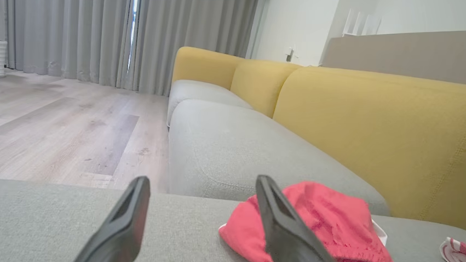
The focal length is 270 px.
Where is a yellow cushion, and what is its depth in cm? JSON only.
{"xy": [438, 139], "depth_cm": 67.0}
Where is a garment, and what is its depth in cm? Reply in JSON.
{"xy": [335, 215], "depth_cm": 33.9}
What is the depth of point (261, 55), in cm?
289.3
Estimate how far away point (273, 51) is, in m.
2.605
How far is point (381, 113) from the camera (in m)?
0.857
